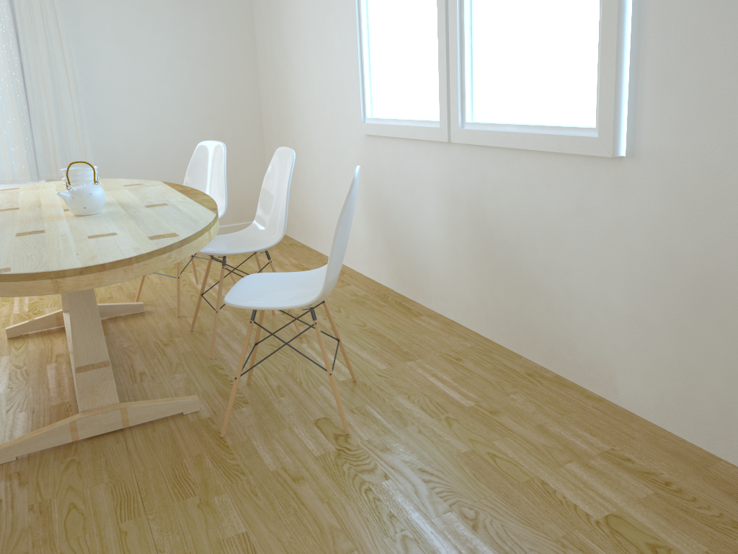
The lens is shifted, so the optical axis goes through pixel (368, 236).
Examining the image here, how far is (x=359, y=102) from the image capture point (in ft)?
12.0

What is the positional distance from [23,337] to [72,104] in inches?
80.6

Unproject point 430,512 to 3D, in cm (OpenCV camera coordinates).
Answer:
(17, 77, 179)

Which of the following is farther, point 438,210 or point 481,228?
point 438,210

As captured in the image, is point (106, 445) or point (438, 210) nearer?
point (106, 445)

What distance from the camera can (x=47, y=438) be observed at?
86.0 inches

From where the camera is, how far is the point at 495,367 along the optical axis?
2665 millimetres

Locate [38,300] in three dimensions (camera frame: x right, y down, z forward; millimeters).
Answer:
(-2008, 387, 3877)

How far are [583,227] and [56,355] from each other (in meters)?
2.44

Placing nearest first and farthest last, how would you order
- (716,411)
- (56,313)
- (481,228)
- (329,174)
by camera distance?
(716,411) → (481,228) → (56,313) → (329,174)

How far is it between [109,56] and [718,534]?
4.71 metres

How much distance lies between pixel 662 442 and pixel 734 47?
123cm

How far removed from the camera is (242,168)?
538 cm

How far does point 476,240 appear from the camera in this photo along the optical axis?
116 inches

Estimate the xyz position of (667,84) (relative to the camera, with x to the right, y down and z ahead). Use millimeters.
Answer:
(908, -464, 1939)

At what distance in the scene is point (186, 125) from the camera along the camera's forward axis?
16.7ft

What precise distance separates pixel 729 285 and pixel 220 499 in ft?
5.32

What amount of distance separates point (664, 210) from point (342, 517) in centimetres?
135

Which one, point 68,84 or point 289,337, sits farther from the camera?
point 68,84

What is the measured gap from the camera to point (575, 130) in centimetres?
226

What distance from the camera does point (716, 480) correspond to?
1864mm

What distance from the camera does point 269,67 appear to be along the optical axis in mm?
5034

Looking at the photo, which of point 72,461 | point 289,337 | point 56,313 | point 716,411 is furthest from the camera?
point 56,313
